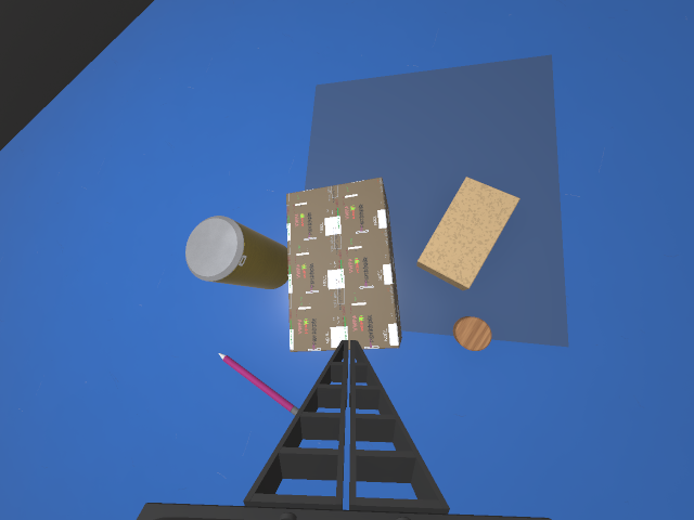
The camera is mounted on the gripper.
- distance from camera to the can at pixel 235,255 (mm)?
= 249
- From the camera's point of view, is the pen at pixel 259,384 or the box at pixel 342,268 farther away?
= pen
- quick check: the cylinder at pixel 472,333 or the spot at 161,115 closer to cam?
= cylinder at pixel 472,333
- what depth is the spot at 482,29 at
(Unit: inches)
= 14.3
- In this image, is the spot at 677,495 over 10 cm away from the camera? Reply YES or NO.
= YES
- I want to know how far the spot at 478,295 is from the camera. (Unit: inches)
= 12.0
